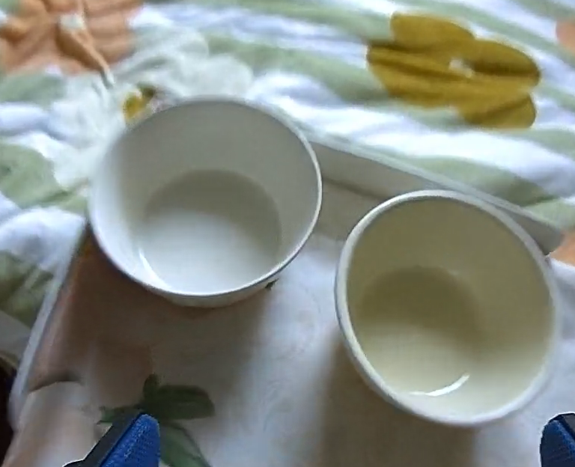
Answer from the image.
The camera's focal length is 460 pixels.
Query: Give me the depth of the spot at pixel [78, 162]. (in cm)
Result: It's 50.4 cm away.
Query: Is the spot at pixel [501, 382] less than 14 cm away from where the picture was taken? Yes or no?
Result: no
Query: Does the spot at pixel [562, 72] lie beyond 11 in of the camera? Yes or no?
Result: yes
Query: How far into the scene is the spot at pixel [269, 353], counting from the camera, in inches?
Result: Approximately 9.2 in.
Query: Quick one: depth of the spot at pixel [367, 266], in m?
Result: Close to 0.224 m.
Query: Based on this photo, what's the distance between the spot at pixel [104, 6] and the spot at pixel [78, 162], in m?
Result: About 0.303 m apart.
